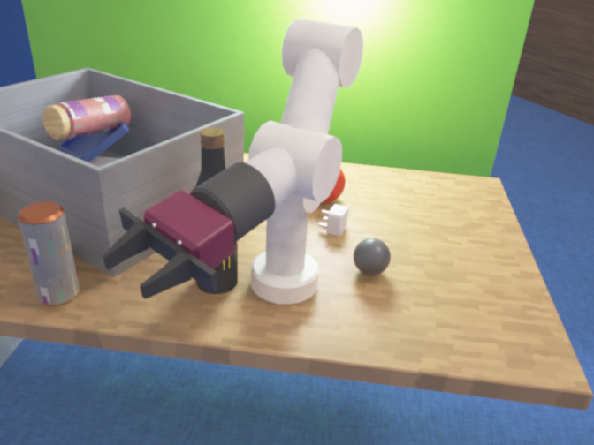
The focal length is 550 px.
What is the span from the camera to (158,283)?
1.541ft

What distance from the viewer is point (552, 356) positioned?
2.286ft

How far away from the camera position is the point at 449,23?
112.6 centimetres

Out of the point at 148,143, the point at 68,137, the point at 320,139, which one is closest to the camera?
the point at 320,139

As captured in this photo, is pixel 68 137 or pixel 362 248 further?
pixel 68 137

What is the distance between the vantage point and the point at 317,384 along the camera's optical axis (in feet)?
4.701

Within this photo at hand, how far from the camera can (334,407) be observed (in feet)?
4.495

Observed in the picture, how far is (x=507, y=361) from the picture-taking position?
685mm

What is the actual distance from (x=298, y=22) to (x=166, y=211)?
1.052 ft

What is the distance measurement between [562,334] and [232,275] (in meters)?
0.458

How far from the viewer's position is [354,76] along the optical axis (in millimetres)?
709

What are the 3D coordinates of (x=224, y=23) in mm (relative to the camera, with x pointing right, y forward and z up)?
(-157, 1187, 430)

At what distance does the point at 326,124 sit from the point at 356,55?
0.420ft

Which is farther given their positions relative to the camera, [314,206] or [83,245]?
[83,245]

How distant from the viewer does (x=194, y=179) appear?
881 millimetres

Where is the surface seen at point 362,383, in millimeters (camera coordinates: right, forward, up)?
(174, 1442, -425)

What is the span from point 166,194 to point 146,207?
4.1 centimetres
